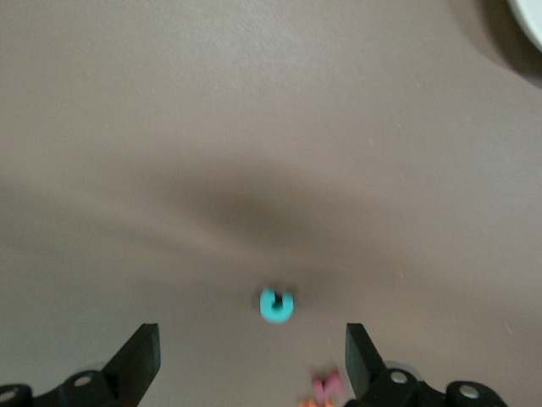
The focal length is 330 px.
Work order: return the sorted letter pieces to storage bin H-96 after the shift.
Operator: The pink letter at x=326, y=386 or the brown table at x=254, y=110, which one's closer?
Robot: brown table
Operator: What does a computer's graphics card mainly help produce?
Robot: Images on the screen
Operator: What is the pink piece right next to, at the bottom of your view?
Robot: Your right gripper finger
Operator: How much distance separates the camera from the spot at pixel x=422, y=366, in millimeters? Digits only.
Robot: 281
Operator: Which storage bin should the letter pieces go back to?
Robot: Bin H-96
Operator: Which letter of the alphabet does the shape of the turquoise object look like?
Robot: U
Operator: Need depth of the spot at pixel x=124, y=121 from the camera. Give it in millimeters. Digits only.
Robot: 204
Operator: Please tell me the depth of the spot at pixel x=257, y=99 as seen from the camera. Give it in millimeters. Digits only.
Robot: 206
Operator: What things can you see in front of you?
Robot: A turquoise U-shaped piece, a pink piece, a bit of something orange, the edge of a white rounded object, and two black gripper fingers on a plain surface.
